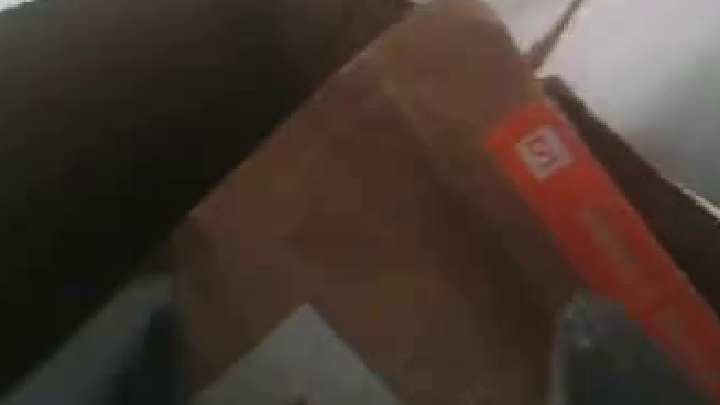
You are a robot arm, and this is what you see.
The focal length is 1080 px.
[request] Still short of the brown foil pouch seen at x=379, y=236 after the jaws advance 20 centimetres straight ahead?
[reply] no
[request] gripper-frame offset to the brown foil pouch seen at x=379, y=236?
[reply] right 0.2 centimetres, down 2.4 centimetres, forward 7.4 centimetres
